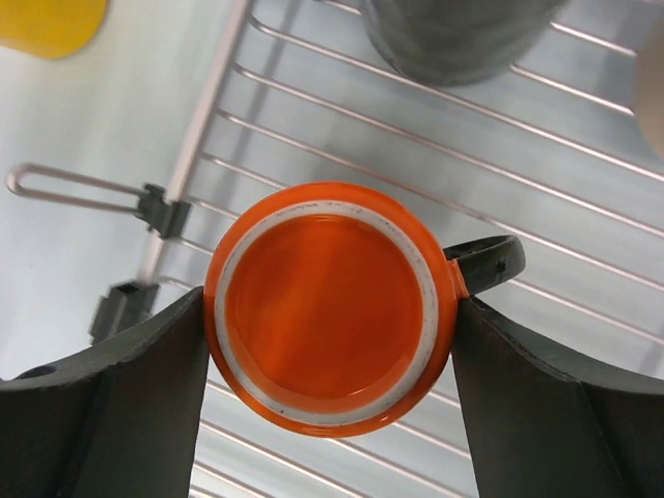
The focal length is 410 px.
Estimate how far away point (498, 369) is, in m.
0.097
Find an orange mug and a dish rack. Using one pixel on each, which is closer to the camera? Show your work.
Orange mug: pixel (333, 293), depth ≈ 12.4 cm
Dish rack: pixel (535, 153), depth ≈ 23.2 cm
Compare the depths: 12.4 < 23.2
Closer: orange mug
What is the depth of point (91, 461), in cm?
7.2
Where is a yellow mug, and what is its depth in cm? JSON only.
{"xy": [43, 28], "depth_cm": 22.5}
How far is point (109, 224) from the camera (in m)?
0.268
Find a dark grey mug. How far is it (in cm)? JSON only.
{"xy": [439, 42], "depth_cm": 15.0}
